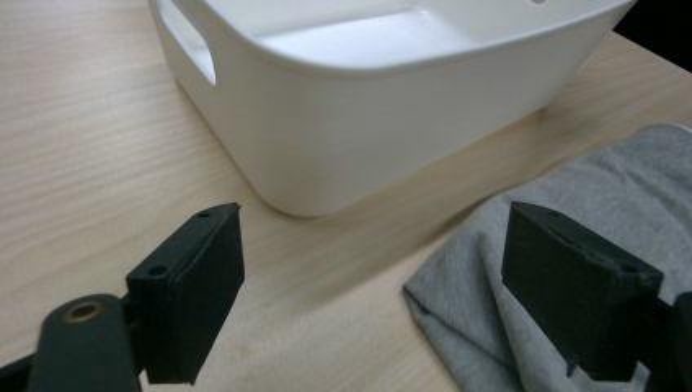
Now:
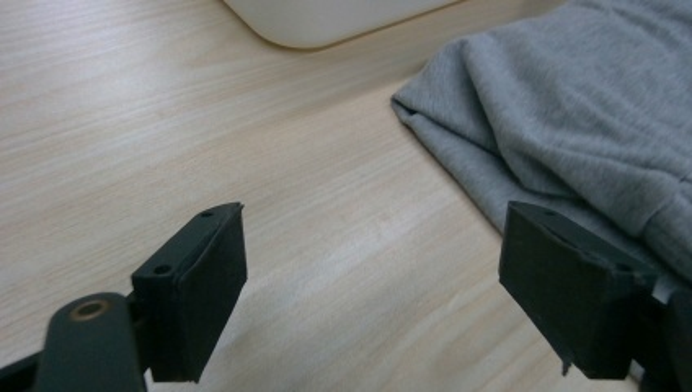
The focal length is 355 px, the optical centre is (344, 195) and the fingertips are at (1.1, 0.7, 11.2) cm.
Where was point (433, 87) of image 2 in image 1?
[449, 286]
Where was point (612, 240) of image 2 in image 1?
out of view
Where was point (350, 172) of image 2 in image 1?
out of view
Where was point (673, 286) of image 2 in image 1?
out of view
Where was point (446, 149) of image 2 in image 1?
[462, 367]
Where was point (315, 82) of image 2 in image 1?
[322, 261]
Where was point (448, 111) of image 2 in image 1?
[464, 319]
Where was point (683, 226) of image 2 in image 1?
out of view
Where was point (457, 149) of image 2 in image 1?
[475, 367]
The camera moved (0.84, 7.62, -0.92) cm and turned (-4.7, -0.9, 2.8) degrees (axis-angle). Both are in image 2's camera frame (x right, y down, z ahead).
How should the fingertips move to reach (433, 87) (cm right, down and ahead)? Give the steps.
Match in image 1: (449, 286)
Lens distortion: small
Without the rotation = (449, 286) rotated by (4.7, 0.9, -2.8) degrees = (457, 251)
Parallax in y = 251 - 87 = 164 px
Pixels from centre = 251 - 195 = 56 px
Depth = (focal length × move down - pixels from centre × move ahead) / parallax = (355 × 7.62 - 56 × (-0.92)) / 164 = (2705.1 - (-51.52)) / 164 = 2756.62 / 164 = 16.8 cm
Right of the camera = (x - centre x) × depth / focal length = (433 - 344) × 16.8 / 355 = 4.2 cm
Down from the camera = (y - centre y) × depth / focal length = (87 - 195) × 16.8 / 355 = -5.1 cm
From the fingertips = (right, down, depth) - fingertips = (4.2, -5.1, 16.8) - (1.1, 0.7, 11.2) = (3.1, -5.8, 5.6) cm
Between the fingers? no
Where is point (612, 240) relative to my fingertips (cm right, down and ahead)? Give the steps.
Match in image 1: out of view, so can't triangulate
Depth ≈ 13.7 cm
Right of the camera ≈ 10.5 cm
Down from the camera ≈ 1.8 cm
From the fingertips = (right, down, depth) - fingertips = (10.5, 1.8, 13.7) - (1.1, 0.7, 11.2) = (9.4, 1.1, 2.5) cm
Between the fingers? no
